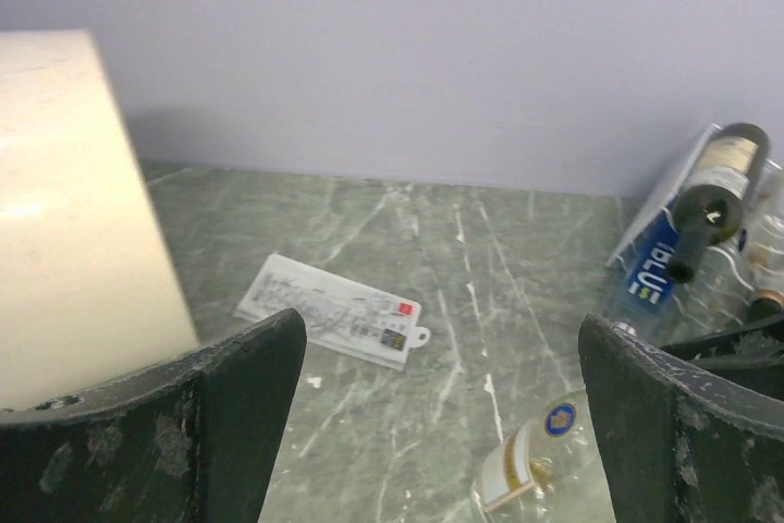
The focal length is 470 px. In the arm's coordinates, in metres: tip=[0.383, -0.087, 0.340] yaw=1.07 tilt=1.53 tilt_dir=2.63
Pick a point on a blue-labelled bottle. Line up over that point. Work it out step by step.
Blue-labelled bottle: at (635, 309)
Where the gripper would land: (345, 504)
Offset right in the picture ~ 0.279 m
Offset up in the picture ~ 0.198 m
Picture right, in the arm's axes = (cos(yaw), sin(yaw)) = (cos(1.07), sin(1.07)) = (0.480, 0.877)
Picture up, in the arm's axes = (-sin(yaw), cos(yaw)) = (-0.877, 0.480)
Move = offset right * picture right + offset up * picture up = 0.279 * (0.480, 0.877) + 0.198 * (-0.877, 0.480) = (-0.040, 0.340) m
Goal = tip + move = (0.383, -0.087) + (-0.040, 0.340) = (0.343, 0.253) m
Length of the move = sqrt((-0.040)**2 + 0.340**2) = 0.342 m
Lined up before the move (within 0.02 m)? 0.342 >= 0.02, so no
